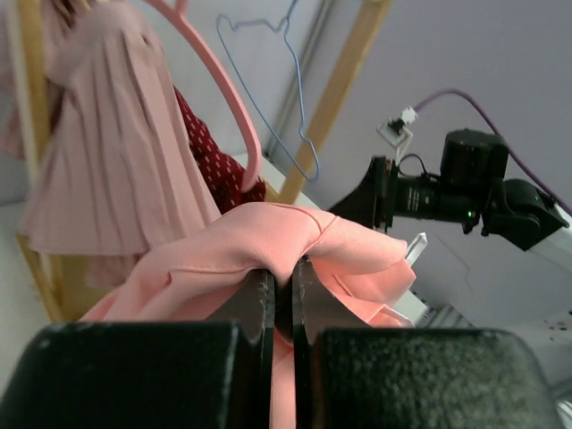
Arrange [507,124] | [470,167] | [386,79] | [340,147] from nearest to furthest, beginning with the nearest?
[470,167], [507,124], [386,79], [340,147]

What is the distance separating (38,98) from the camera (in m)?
0.291

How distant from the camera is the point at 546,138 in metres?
0.712

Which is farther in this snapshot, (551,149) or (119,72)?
(551,149)

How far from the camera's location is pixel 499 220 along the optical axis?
0.433 meters

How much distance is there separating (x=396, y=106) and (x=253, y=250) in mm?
878

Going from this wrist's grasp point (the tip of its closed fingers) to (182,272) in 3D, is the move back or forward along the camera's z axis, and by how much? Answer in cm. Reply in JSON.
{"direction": "back", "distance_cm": 3.3}

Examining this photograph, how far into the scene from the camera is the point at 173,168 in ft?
0.937

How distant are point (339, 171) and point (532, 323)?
63.7cm

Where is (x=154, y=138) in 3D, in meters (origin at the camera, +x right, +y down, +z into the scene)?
(-0.109, -0.060, 0.280)

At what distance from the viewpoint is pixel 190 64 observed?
77.9 cm

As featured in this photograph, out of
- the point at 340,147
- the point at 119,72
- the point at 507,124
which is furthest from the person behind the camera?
the point at 340,147

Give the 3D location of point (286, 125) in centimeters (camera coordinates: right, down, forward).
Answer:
(-1.0, -28.9, 114.5)

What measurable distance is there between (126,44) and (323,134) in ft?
1.706

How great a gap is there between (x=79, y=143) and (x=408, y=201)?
36.4 centimetres

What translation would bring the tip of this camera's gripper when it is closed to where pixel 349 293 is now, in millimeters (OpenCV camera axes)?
(29, 18, 7)

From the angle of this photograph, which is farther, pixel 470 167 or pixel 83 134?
pixel 470 167

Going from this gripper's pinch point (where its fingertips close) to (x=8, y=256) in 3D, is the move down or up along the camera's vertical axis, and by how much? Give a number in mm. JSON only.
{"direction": "down", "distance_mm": 57}

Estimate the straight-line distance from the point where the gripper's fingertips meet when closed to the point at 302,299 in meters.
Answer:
0.059

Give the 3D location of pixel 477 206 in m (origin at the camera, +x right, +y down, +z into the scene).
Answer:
(0.238, -0.009, 0.438)

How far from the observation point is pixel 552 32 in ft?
2.175

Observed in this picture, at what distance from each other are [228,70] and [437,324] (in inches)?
32.45

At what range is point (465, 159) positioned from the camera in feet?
1.335

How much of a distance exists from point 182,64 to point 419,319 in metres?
0.825

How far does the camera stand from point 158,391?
1.19 inches

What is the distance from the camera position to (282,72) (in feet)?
3.313

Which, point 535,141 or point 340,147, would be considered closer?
point 535,141
